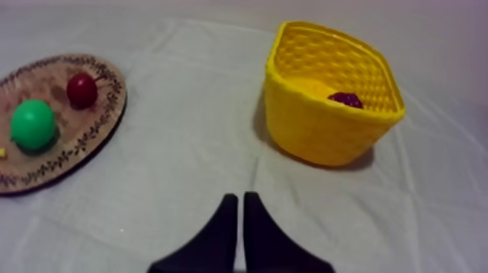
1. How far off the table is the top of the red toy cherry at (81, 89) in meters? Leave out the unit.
0.044
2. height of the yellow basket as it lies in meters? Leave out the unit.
0.106
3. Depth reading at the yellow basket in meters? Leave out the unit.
0.469
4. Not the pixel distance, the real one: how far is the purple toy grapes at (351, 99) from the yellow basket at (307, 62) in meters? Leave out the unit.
0.119
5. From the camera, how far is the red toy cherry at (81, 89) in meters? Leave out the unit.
0.331
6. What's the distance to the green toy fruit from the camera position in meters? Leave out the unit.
0.257
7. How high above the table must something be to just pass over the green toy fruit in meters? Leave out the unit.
0.058
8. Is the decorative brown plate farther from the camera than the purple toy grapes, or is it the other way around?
purple toy grapes
